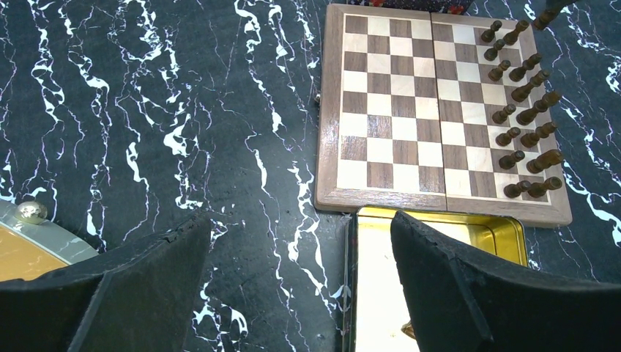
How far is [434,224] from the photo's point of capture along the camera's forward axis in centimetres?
35.8

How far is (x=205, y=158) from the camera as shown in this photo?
1.240 feet

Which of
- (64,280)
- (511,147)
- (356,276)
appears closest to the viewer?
(64,280)

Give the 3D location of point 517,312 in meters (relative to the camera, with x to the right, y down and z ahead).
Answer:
(0.042, 0.026, 0.062)

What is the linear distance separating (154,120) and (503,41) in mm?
447

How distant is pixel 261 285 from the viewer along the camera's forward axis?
0.334 meters

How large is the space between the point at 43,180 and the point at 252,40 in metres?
0.309

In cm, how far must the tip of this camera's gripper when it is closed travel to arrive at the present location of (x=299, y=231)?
20.9

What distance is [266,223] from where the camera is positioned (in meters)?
0.356

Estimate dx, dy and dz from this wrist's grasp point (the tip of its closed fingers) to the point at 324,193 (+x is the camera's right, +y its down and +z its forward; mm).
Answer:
(24, -2, 195)

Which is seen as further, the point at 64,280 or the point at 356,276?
the point at 356,276

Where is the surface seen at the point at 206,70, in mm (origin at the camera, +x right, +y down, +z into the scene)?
(-130, -145, 419)

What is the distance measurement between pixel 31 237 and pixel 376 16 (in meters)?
0.451

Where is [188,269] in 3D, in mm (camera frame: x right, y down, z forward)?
(-44, 34, 119)

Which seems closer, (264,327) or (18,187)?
(264,327)

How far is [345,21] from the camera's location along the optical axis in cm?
42.5

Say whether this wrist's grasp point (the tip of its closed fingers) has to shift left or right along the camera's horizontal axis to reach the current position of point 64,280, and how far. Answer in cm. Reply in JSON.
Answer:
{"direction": "left", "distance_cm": 4.9}

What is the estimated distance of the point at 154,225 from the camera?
35.0 centimetres

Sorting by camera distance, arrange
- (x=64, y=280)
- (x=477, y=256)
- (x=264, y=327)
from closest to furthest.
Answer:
(x=64, y=280) < (x=477, y=256) < (x=264, y=327)

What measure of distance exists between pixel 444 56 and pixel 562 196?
8.56 inches

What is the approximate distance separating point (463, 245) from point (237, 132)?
32.9cm

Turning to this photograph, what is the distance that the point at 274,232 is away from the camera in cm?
35.3

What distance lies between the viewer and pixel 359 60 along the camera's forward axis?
0.405 meters

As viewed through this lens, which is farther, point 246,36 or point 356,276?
point 246,36

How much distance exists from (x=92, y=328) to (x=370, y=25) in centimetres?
45.1

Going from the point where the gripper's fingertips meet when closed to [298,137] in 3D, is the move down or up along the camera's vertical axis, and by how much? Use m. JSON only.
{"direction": "up", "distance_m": 0.069}

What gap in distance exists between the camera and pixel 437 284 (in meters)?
0.098
